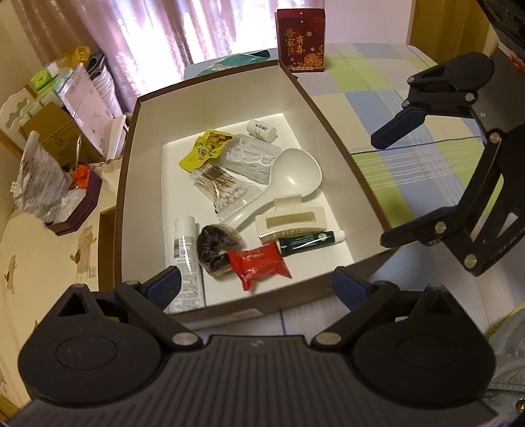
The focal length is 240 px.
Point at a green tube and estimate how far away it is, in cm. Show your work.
Position in the image: (310, 241)
Endpoints: (280, 248), (334, 235)
Apparent size = √((334 − 280)² + (248 − 235)²) = 56 px
Real size ≈ 7.0 cm
Distance from the camera = focal length × real size ÷ apparent size = 240 × 7.0 ÷ 56 = 30.0 cm
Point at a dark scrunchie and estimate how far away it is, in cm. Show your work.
Position in the image: (215, 247)
Endpoints: (205, 269), (230, 226)
Apparent size = √((230 − 205)² + (269 − 226)²) = 50 px
Real size ≈ 5.9 cm
Distance from the camera = focal length × real size ÷ apparent size = 240 × 5.9 ÷ 50 = 28.3 cm
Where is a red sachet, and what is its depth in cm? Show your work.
Position in the image: (259, 266)
Endpoints: (234, 272), (282, 257)
Apparent size = √((282 − 234)² + (272 − 257)²) = 50 px
Real size ≈ 5.9 cm
Distance from the camera = focal length × real size ÷ apparent size = 240 × 5.9 ÷ 50 = 28.3 cm
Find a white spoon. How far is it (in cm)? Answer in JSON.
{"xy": [295, 173], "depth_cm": 33.9}
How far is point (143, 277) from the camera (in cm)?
23.2
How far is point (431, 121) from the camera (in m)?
0.40
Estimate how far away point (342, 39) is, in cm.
109.5
